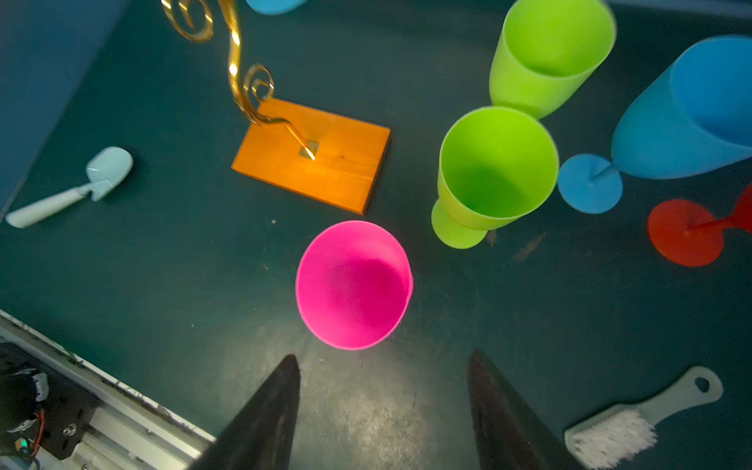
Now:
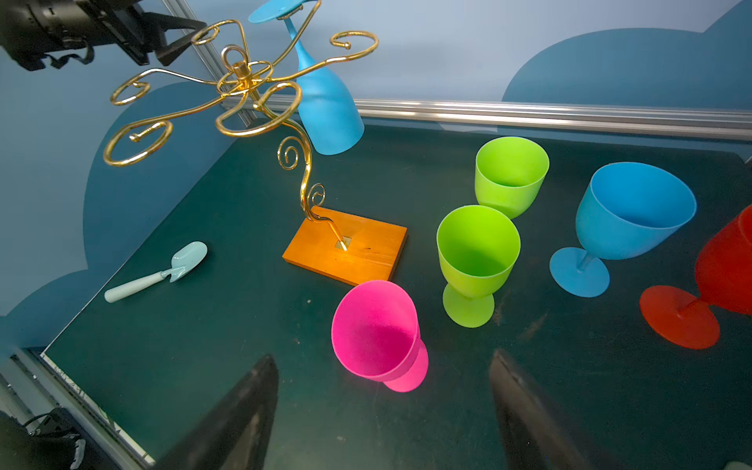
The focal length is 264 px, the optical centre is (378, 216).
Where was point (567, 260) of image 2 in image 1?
[579, 170]
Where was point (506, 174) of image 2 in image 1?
[535, 52]
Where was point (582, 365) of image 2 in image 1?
[573, 284]
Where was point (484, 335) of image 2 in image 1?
[475, 256]
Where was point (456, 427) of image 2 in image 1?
[440, 347]
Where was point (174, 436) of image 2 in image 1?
[145, 364]
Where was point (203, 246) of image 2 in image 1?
[126, 154]
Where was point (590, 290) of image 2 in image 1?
[598, 206]
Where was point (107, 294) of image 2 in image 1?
[12, 218]
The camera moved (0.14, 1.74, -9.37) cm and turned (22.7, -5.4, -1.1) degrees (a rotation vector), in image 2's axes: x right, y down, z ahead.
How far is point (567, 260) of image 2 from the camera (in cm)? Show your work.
In image 1: (579, 170)
Lens distortion: small
With the camera's turn undone = (579, 170) rotated by (-22.7, 5.4, 1.1) degrees = (625, 281)
Shift in x = 625 - 567 = 58 px
Pixels from centre = 625 - 378 = 247 px
Depth = (focal length × move right - pixels from centre × move ahead) / shift = (264 × 0.14 - 247 × (-9.37)) / 58 = (36.96 - (-2314.39)) / 58 = 2351.35 / 58 = 40.5 cm
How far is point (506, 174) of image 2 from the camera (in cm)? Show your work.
In image 1: (535, 52)
Lens distortion: small, but non-square pixels can throw off triangulation
Estimated depth ≈ 38.2 cm
